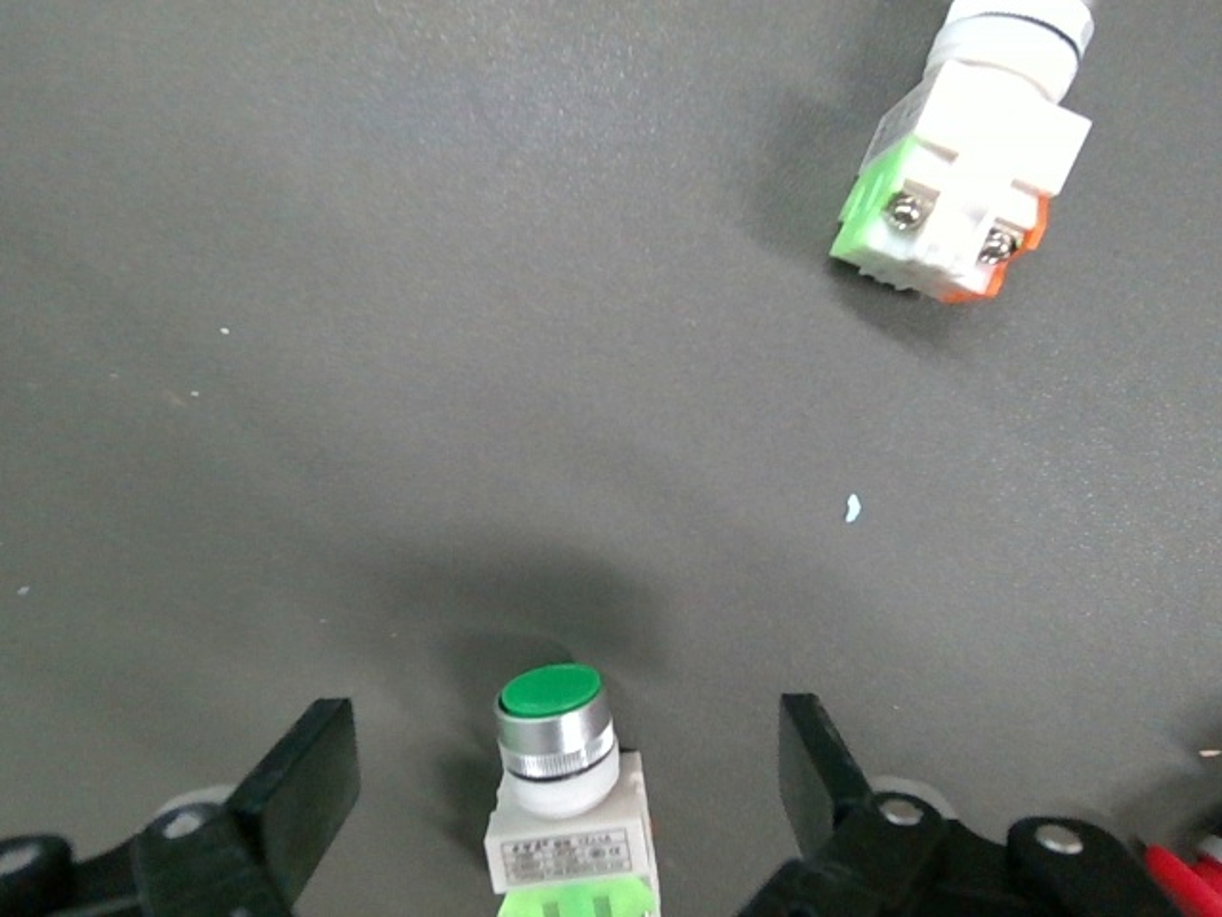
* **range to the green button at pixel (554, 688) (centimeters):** 17
